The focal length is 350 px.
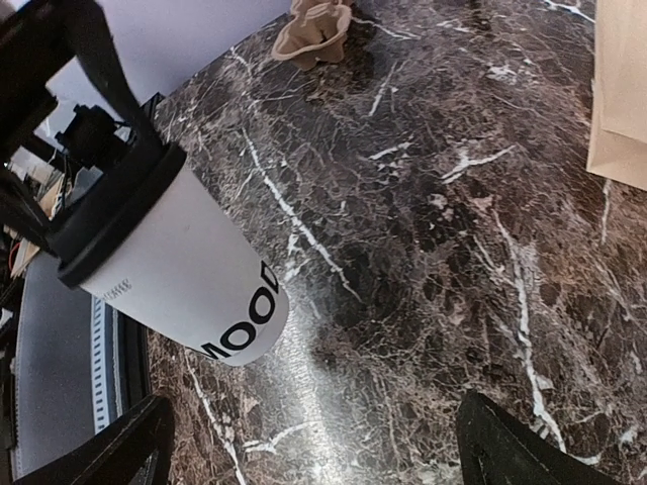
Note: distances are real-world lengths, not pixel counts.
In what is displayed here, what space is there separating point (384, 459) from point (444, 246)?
0.158 metres

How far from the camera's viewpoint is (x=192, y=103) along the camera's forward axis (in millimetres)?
524

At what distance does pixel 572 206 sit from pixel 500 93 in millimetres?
130

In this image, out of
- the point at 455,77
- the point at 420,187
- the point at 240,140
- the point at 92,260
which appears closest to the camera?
the point at 92,260

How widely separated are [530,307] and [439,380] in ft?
0.256

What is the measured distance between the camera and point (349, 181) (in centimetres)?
30.6

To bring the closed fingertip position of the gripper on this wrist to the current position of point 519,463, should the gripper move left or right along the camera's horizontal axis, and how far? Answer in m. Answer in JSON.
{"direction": "right", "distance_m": 0.046}

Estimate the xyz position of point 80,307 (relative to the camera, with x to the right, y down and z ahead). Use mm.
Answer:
(-359, 99, 443)

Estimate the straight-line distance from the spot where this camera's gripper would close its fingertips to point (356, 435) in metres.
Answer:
0.150

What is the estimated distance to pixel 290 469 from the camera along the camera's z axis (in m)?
0.223

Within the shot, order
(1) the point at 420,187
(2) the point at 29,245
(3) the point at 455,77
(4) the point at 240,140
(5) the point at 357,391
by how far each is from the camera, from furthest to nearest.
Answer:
(2) the point at 29,245, (4) the point at 240,140, (3) the point at 455,77, (1) the point at 420,187, (5) the point at 357,391

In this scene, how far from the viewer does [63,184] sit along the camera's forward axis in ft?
2.271

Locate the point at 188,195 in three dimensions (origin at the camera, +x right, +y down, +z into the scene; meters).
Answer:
(-0.053, -0.020, 0.139)

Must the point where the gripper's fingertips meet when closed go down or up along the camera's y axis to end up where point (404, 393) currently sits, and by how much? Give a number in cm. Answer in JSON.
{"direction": "down", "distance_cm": 4.9}

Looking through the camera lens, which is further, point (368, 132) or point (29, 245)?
point (29, 245)

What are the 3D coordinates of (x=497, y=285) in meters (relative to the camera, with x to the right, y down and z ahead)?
(0.126, 0.029, 0.213)

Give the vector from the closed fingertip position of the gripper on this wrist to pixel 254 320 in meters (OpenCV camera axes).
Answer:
(-0.031, -0.012, 0.079)

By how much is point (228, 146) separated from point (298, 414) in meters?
0.322

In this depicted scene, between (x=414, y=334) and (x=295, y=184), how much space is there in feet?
0.605

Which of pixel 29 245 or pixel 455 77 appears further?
pixel 29 245

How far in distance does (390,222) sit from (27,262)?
0.866 m

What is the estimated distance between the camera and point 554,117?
0.235 m

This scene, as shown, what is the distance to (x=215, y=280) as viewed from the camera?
152 millimetres

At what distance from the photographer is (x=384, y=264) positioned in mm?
260

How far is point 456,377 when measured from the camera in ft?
0.664

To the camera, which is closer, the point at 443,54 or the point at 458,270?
the point at 458,270

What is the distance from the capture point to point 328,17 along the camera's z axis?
38.9 centimetres
